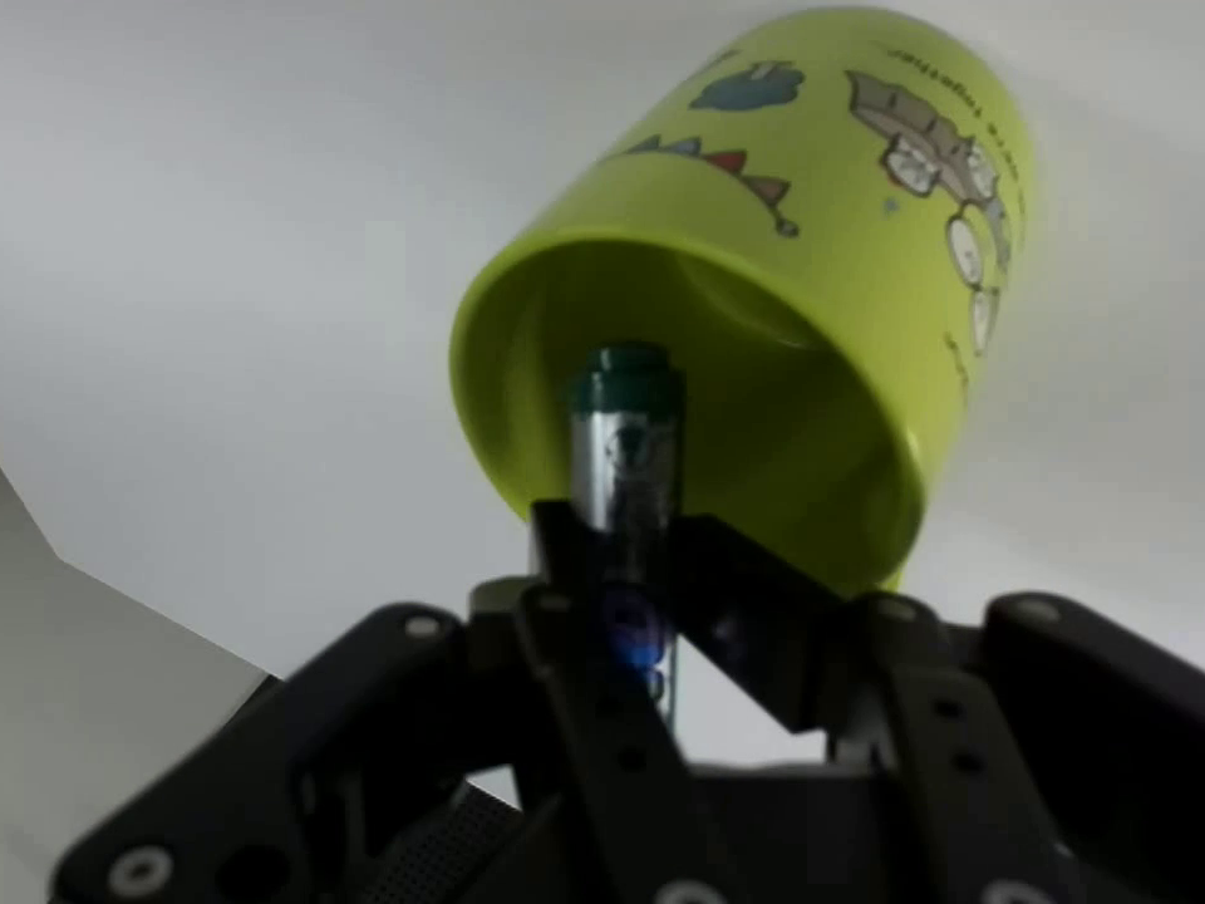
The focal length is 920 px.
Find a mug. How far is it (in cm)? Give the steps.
Position in the image: (867, 202)
Opposite edges: (548, 211), (982, 357)
Span in pixels = sqrt((982 - 548)^2 + (357 - 211)^2) = 458 px
True span: about 7.5 cm
Depth = focal length * true span / span in pixels = 920 * 7.5 / 458 = 15.1 cm
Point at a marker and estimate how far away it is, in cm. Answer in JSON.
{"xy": [628, 470], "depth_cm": 16.0}
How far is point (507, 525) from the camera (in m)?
0.378
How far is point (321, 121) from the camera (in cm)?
28.7
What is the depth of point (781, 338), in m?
0.231
